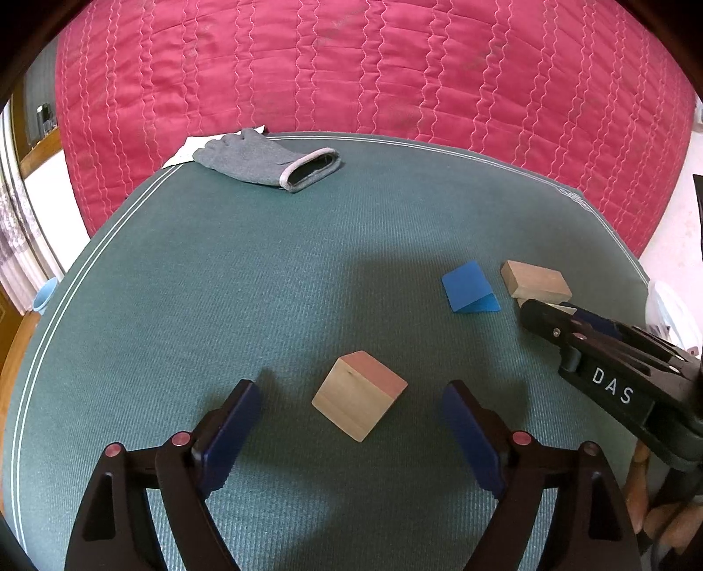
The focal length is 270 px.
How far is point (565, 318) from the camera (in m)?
0.113
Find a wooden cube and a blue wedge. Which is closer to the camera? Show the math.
Wooden cube: pixel (359, 395), depth ≈ 10.6 cm
Blue wedge: pixel (469, 287), depth ≈ 15.8 cm
Compare the depths: 10.6 < 15.8
Answer: wooden cube
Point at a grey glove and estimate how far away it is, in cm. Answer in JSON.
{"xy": [268, 159], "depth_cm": 25.1}
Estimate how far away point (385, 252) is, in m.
0.190
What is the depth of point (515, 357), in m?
0.143
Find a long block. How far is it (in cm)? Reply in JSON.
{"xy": [535, 279], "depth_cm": 16.8}
